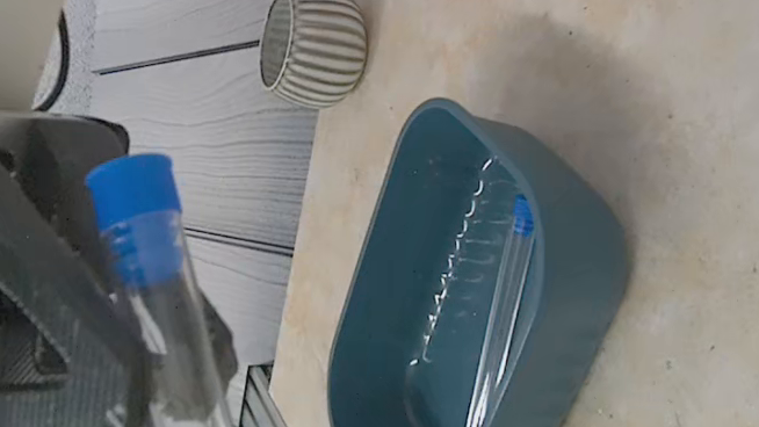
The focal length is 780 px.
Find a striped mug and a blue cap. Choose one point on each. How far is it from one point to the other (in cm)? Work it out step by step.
Striped mug: at (312, 27), depth ≈ 63.2 cm
Blue cap: at (135, 186), depth ≈ 13.8 cm
Gap in the image plane ≈ 9.9 cm
Depth gap = 63.2 − 13.8 = 49.4 cm
Straight-line distance = √(gap in the image plane² + depth gap²) = √(9.9² + 49.4²) = 50.4 cm
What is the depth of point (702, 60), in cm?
35.7
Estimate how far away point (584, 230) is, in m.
0.37
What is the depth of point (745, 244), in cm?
33.1
